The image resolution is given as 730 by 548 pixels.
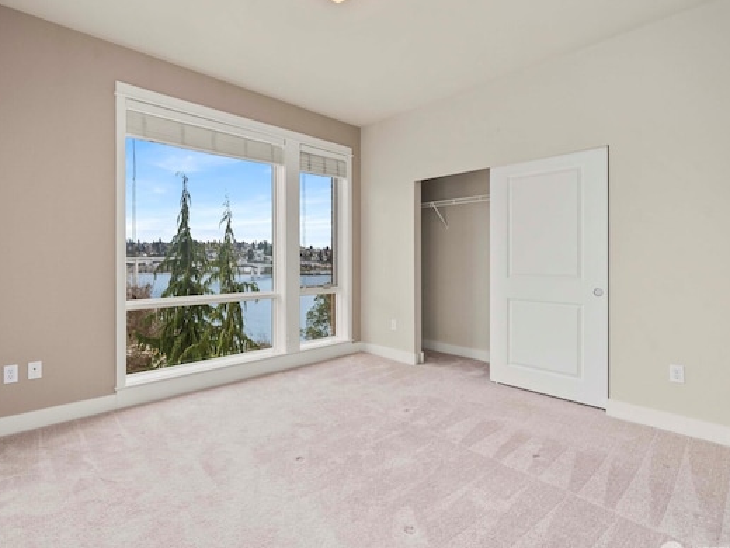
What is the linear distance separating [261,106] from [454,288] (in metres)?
3.00

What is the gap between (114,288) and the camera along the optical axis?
2891mm

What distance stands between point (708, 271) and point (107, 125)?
4315 millimetres

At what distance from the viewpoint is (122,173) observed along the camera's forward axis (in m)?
2.93

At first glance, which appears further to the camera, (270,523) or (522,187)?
(522,187)

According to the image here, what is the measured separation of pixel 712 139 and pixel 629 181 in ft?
1.55

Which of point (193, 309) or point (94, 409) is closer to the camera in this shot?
point (94, 409)

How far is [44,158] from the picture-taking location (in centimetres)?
256

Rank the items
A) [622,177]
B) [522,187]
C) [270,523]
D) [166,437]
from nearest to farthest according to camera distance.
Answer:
[270,523] < [166,437] < [622,177] < [522,187]

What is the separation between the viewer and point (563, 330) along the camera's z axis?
333cm

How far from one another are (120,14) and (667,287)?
164 inches

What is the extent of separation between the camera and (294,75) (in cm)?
346

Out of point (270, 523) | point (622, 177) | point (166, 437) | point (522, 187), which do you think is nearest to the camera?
point (270, 523)

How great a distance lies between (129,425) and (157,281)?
3.92 feet

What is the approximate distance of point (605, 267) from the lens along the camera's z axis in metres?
3.08

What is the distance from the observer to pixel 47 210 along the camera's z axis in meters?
2.57

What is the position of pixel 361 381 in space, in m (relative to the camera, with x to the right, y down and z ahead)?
(-0.05, 1.02, 3.71)

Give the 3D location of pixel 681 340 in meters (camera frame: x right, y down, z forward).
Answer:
(2.11, 0.45, 2.78)

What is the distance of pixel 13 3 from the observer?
94.0 inches

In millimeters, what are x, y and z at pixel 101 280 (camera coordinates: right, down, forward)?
(-2005, 49, 2830)

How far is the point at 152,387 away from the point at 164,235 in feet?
4.26

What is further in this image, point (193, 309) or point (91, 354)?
point (193, 309)

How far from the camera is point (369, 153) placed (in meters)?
4.82
